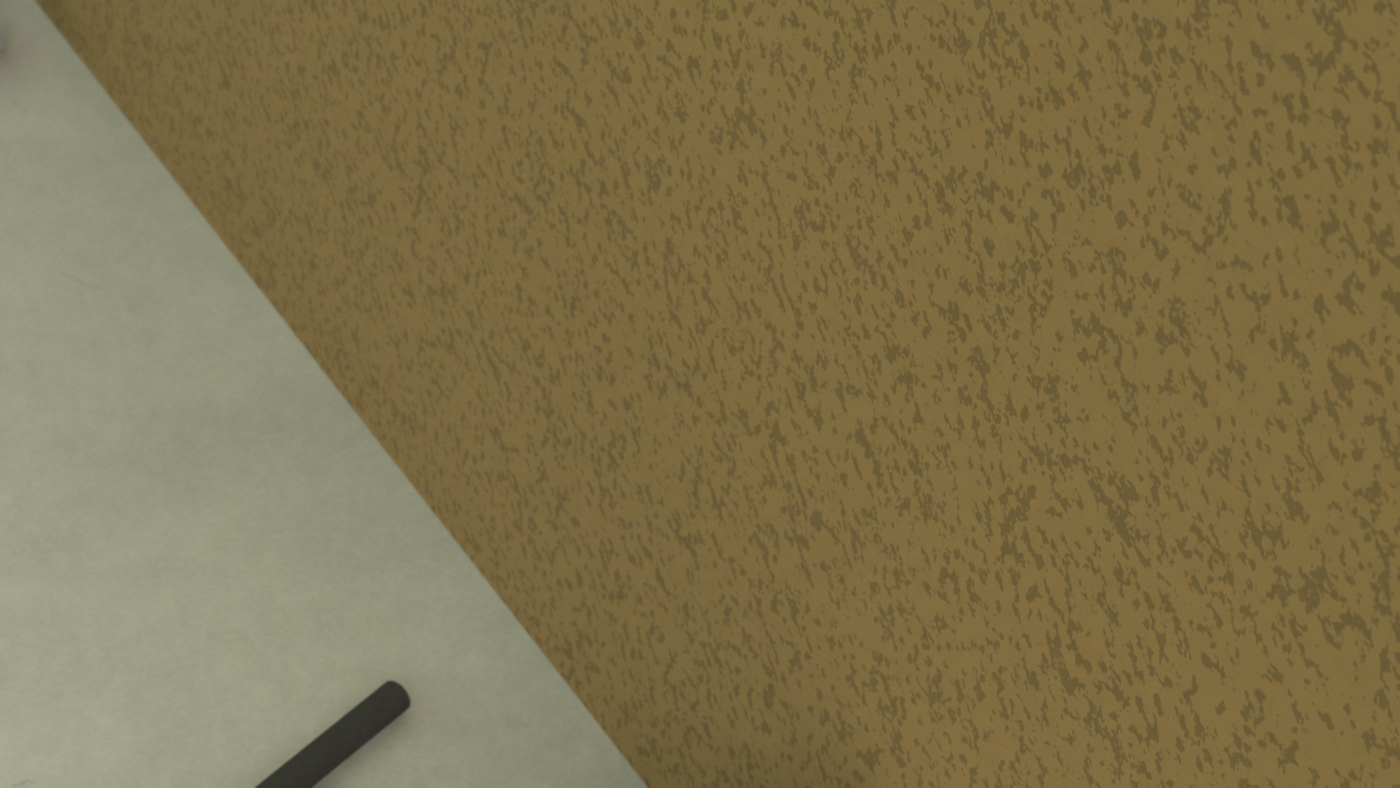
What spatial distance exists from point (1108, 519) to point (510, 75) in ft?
0.377

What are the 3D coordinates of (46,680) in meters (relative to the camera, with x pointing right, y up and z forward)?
(-0.074, -0.033, 0.399)

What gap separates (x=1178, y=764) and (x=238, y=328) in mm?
220

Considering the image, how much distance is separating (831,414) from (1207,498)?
0.204 ft

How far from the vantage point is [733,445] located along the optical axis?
0.334 meters

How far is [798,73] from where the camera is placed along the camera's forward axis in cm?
29.9

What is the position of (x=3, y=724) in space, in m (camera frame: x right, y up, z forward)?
(-0.078, -0.037, 0.392)

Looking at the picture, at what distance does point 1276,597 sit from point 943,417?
48 mm

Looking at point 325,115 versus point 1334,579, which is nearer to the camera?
point 1334,579

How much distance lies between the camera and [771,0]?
30.0cm

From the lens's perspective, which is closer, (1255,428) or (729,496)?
(1255,428)

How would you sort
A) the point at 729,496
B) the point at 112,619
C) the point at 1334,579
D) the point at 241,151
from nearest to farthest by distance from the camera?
the point at 1334,579 → the point at 729,496 → the point at 112,619 → the point at 241,151

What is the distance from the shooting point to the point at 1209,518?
0.255 meters

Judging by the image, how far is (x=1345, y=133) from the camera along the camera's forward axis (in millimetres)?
226

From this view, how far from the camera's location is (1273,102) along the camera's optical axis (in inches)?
9.16

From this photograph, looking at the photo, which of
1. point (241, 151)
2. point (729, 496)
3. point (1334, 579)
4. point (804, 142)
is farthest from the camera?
point (241, 151)

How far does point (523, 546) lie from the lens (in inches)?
15.68

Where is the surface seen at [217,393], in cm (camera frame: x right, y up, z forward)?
(-6.2, 0.0, 44.9)

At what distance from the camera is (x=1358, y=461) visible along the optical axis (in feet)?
0.770

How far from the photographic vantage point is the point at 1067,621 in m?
0.280

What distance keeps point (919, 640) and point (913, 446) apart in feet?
0.064

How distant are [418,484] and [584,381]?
6.8cm
